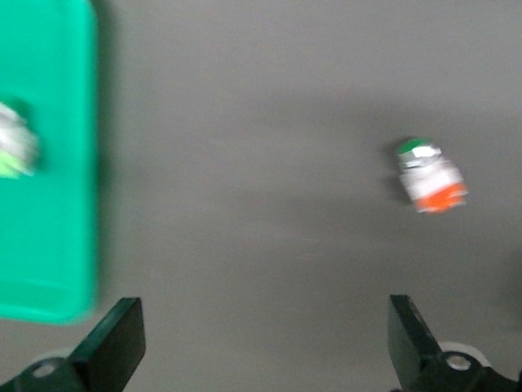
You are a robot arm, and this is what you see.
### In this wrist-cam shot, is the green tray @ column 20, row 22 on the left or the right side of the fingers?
left

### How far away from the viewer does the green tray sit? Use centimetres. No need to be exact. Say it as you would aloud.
thirty-four centimetres

